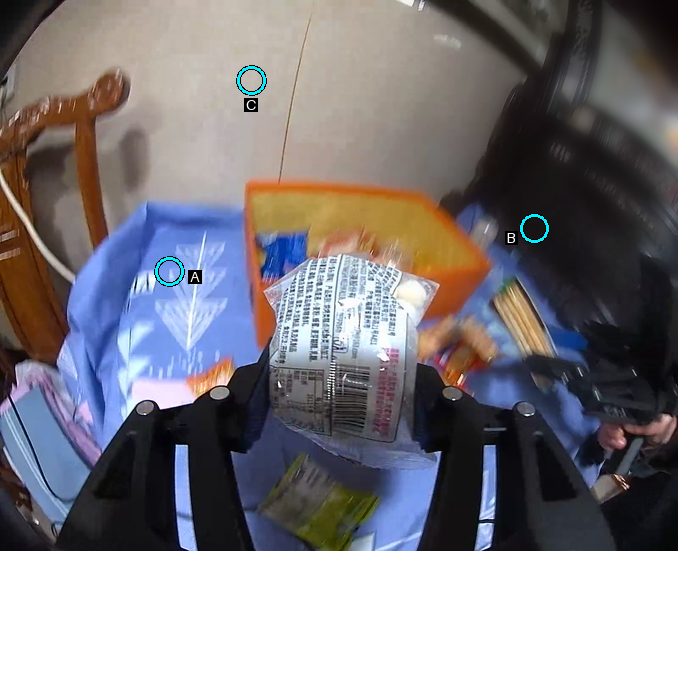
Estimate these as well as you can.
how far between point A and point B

80.0 cm

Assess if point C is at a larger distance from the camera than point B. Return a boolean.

false

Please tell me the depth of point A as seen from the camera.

35.2 cm

